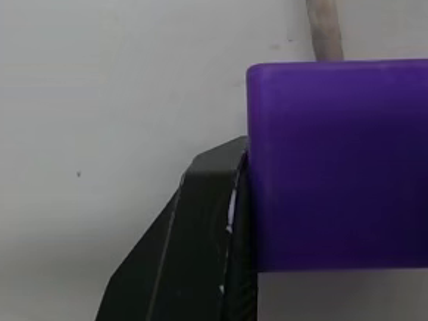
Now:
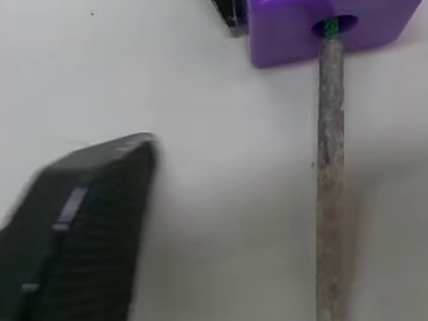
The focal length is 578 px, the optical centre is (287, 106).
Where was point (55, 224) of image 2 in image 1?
on the gripper
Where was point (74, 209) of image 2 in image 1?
on the gripper
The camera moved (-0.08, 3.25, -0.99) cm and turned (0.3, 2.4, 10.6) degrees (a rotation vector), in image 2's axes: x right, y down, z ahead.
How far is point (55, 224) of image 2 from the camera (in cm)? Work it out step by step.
Match in image 1: it moves with the camera, so can't triangulate
Depth by eye ≈ 6.5 cm
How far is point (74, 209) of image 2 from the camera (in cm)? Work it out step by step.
Match in image 1: it moves with the camera, so can't triangulate
Depth by eye ≈ 6.8 cm
